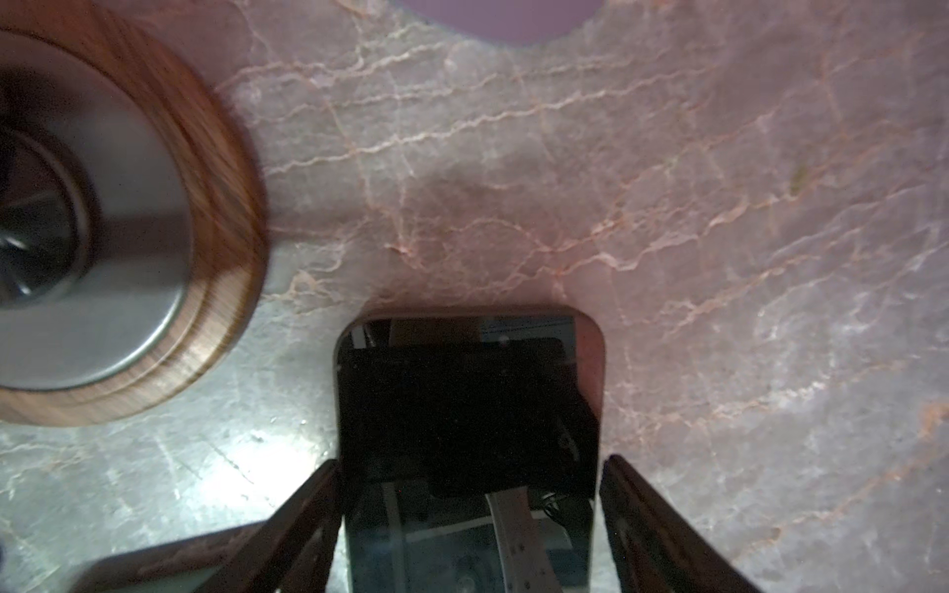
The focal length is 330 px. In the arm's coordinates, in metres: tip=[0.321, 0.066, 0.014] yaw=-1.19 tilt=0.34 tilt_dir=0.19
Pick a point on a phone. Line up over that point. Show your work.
Phone: pixel (469, 398)
Going straight down, the gripper lands at: (465, 478)
Gap right in the picture ≈ 0.001 m
Gap up in the picture ≈ 0.024 m
Picture right, in the arm's axes = (cos(yaw), sin(yaw)) = (cos(-1.19), sin(-1.19)) = (0.372, -0.928)
Picture up, in the arm's axes = (-sin(yaw), cos(yaw)) = (0.928, 0.372)
Move = gap right · picture right + gap up · picture up = 0.001 · (0.372, -0.928) + 0.024 · (0.928, 0.372) = (0.023, 0.008) m
Target = tip + move = (0.321, 0.066) + (0.023, 0.008) = (0.344, 0.074) m
Length of the move = √(0.023² + 0.008²) = 0.024 m
Lined up already (within 0.02 m)? 0.024 ≥ 0.02, so no
